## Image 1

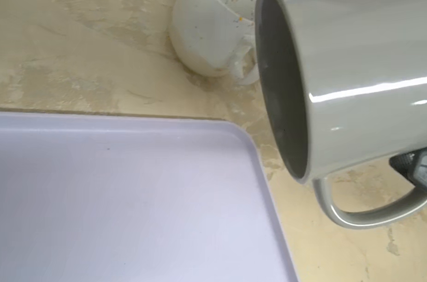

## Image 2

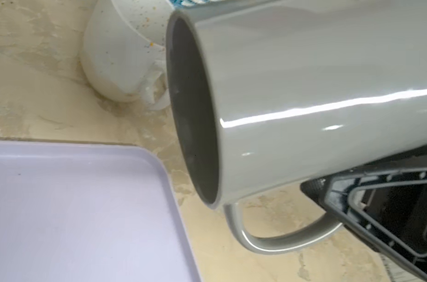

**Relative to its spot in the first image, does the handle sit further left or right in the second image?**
left

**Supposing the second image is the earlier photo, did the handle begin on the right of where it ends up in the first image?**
no

